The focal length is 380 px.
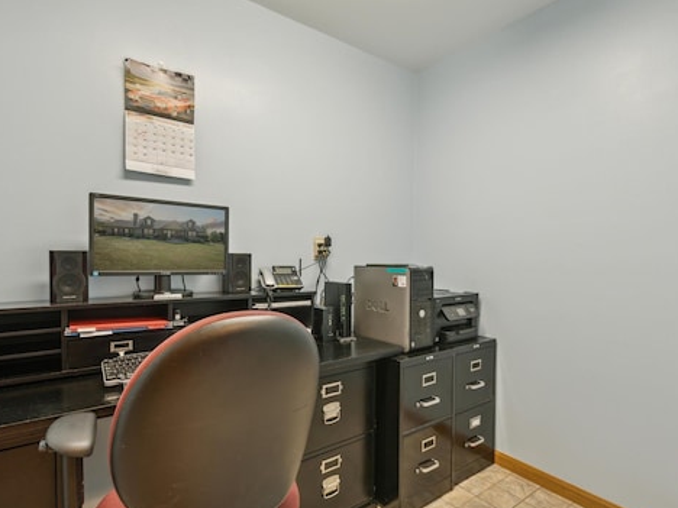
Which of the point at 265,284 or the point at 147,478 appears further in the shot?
the point at 265,284

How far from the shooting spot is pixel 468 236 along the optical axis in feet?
8.35

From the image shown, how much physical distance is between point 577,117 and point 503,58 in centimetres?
66

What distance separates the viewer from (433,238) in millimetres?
2782

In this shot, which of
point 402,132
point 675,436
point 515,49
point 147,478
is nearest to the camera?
point 147,478

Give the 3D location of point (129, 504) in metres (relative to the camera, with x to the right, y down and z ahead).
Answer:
(-0.38, 0.46, 0.69)

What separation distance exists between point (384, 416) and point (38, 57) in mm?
2204

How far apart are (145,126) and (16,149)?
501 millimetres

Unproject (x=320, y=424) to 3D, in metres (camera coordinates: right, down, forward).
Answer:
(-0.08, 0.76, 1.68)

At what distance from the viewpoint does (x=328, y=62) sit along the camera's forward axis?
2.55m

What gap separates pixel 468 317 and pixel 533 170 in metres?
0.94

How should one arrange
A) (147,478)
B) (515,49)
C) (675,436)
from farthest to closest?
(515,49), (675,436), (147,478)

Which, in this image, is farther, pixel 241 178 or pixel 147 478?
pixel 241 178

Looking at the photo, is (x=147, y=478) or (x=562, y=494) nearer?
(x=147, y=478)

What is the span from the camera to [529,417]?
7.11ft

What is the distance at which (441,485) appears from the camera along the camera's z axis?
6.52ft

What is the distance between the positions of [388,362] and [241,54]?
6.09 ft

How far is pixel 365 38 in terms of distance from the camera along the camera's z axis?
258 cm

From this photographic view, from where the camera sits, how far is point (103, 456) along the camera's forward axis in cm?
169

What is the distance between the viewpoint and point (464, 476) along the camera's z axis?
2.14 meters

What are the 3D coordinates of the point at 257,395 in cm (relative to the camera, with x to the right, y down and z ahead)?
(-16, 28, 74)

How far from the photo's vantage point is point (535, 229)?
2192 millimetres

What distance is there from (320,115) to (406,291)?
1.29 m
